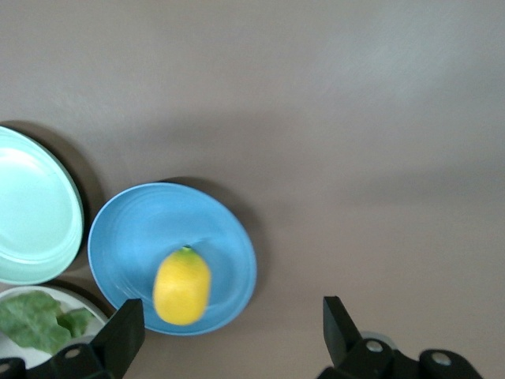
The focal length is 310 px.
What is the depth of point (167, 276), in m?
0.323
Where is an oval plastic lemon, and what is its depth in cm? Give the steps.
Pixel: (181, 292)
Opposite edges: (176, 324), (188, 245)
Apparent span = sqrt((188 - 176)^2 + (324 - 245)^2) = 80 px
Physical span: about 8.6 cm
Depth = focal length * physical span / apparent span = 310 * 8.6 / 80 = 33.3 cm
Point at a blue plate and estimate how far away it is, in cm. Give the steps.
Pixel: (153, 219)
Opposite edges: (100, 210), (245, 306)
Apparent span = sqrt((245 - 100)^2 + (306 - 210)^2) = 174 px
Physical span: about 20.0 cm
Depth = focal length * physical span / apparent span = 310 * 20.0 / 174 = 35.6 cm
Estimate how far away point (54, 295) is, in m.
0.400
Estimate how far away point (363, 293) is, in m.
0.371
